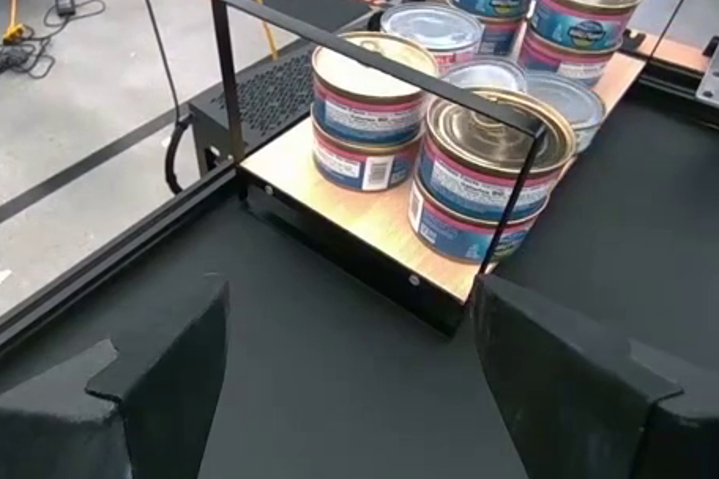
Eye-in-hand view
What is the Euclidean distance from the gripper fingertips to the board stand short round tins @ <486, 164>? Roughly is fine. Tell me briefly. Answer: Distance is 19 cm.
